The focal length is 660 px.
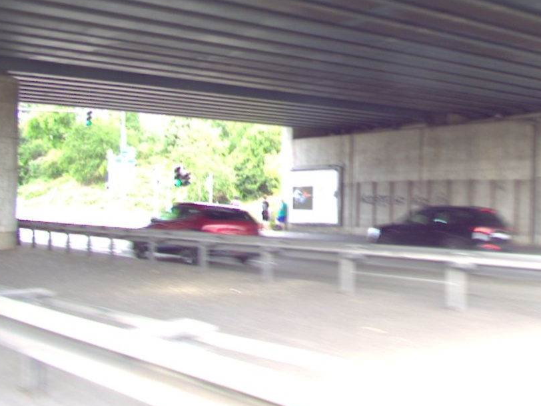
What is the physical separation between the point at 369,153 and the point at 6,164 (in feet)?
50.2

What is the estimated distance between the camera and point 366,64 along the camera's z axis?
1709 cm

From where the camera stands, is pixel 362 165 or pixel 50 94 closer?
pixel 50 94

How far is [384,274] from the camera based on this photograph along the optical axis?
600 inches

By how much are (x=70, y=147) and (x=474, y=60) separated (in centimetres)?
7127

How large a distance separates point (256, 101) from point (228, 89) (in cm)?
179

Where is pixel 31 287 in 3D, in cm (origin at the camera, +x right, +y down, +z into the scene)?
(-350, 122, 1052)

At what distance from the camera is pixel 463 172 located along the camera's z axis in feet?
82.7

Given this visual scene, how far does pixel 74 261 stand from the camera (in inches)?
609

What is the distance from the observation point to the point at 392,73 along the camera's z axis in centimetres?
1849

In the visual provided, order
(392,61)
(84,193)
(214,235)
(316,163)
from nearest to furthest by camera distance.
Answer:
(214,235) < (392,61) < (316,163) < (84,193)

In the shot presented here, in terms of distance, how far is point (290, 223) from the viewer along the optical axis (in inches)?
627

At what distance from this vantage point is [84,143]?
82.2 meters

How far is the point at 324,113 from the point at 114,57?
1163 centimetres

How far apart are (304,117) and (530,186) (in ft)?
33.5

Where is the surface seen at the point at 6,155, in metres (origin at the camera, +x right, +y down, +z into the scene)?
(-7.17, -1.28, 19.60)

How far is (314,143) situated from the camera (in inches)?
1286

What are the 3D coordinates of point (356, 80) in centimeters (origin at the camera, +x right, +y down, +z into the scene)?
(257, -353, 1946)

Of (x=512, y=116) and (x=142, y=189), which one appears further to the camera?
(x=142, y=189)

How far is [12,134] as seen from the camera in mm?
19797

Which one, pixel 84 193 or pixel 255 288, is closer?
pixel 255 288

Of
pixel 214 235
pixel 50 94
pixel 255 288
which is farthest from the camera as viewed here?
pixel 50 94

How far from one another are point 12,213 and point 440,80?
42.4 feet
